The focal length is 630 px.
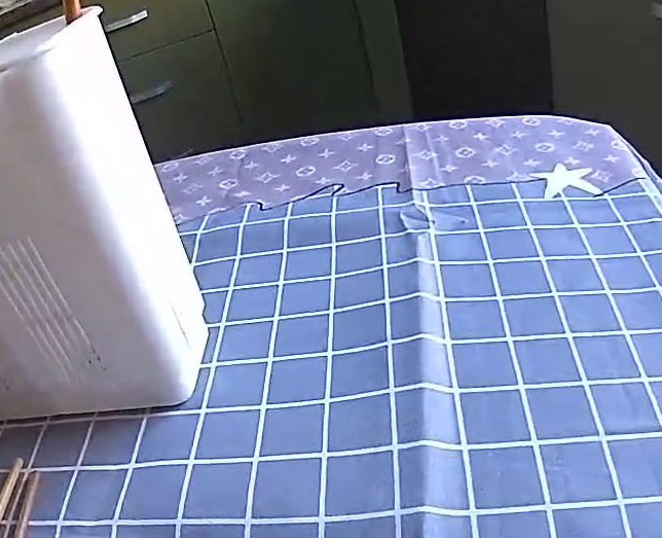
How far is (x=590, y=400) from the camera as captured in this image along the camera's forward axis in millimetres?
225

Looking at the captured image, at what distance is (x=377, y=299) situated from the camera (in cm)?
29.1

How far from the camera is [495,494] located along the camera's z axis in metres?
0.200

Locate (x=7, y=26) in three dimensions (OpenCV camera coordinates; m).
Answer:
(-0.803, -0.688, 1.433)

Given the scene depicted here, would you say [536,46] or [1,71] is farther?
[536,46]

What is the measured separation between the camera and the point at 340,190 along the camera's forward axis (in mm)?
381

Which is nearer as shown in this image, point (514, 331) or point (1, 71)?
point (1, 71)

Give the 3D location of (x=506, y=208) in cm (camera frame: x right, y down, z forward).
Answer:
(9.6, -3.6, 33.9)

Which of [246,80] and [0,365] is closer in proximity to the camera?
[0,365]

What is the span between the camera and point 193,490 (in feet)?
0.722

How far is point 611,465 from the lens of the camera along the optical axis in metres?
0.200

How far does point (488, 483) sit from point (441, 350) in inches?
2.64

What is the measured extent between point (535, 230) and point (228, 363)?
0.556ft

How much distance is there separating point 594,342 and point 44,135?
0.220 meters

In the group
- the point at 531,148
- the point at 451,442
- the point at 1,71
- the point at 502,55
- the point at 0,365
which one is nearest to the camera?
the point at 1,71

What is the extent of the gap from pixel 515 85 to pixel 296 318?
0.980 meters

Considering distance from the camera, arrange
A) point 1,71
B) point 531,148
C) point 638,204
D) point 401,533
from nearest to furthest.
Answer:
point 1,71
point 401,533
point 638,204
point 531,148

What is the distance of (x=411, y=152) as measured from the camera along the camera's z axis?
0.407 meters

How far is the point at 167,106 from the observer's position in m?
1.716

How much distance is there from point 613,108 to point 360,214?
69.1cm

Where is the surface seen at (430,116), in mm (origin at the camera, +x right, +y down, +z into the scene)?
(255, -394, 1578)

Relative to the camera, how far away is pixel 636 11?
720mm

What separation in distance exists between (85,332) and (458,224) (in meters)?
0.197
